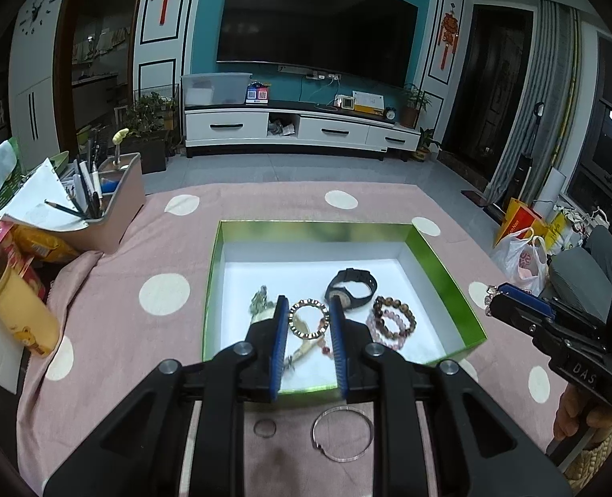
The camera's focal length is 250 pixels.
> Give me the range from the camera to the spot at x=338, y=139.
Measured from the camera, the spot at x=338, y=139 is 1.81 m away.
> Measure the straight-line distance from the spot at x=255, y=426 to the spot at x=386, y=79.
Taking depth into account, the spot at x=255, y=426 and the spot at x=386, y=79 are 2.42 m apart.
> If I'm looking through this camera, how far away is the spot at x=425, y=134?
In this image, the depth of the spot at x=425, y=134 is roughly 2.18 m.
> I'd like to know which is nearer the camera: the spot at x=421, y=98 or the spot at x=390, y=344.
Weighing the spot at x=421, y=98 against the spot at x=390, y=344 for camera distance, the nearer is the spot at x=390, y=344.
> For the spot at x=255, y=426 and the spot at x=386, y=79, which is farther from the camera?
Out of the spot at x=255, y=426 and the spot at x=386, y=79, the one further from the camera is the spot at x=386, y=79.
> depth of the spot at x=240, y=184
From where the picture was taken, the spot at x=240, y=184 is about 0.48 m away.
